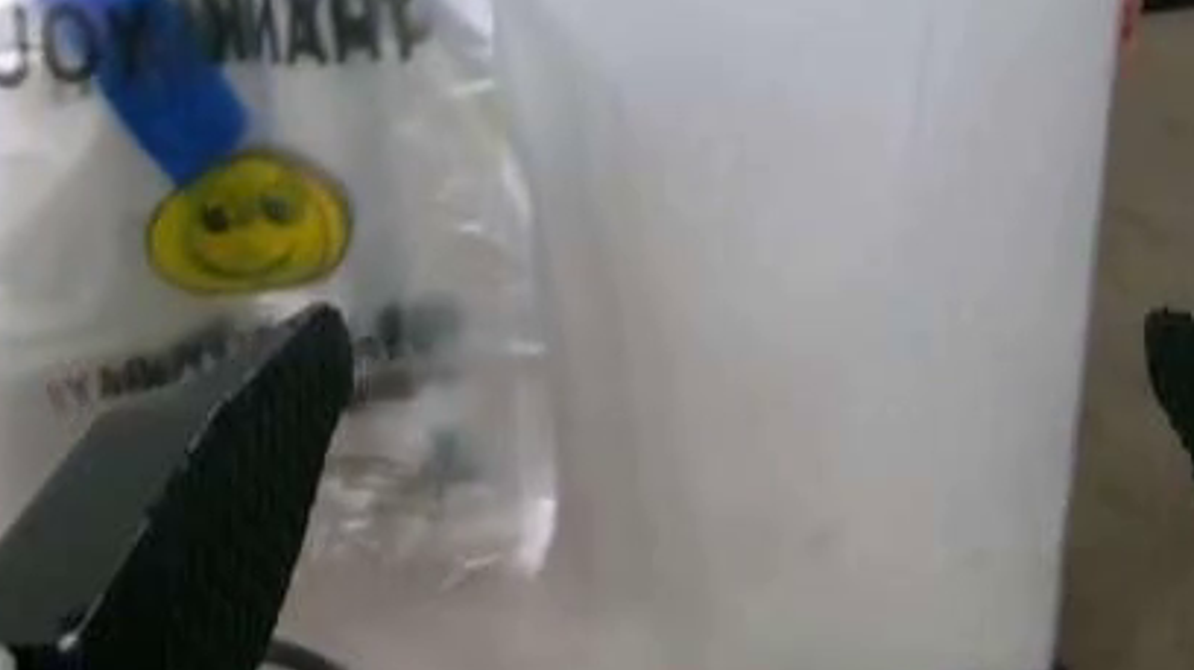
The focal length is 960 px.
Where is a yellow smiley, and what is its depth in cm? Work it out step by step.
Position in the image: (258, 223)
Opposite edges: (153, 222), (349, 222)
Size in pixels = 349 − 153 = 196 px
Physical size ≈ 10.2 cm
Depth = focal length × physical size ÷ size in pixels = 960 × 10.2 ÷ 196 = 50.0 cm
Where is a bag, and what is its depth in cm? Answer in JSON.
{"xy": [206, 92], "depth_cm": 50.9}
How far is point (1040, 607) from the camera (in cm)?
66.8
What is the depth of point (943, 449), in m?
0.625
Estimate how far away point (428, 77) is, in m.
0.496
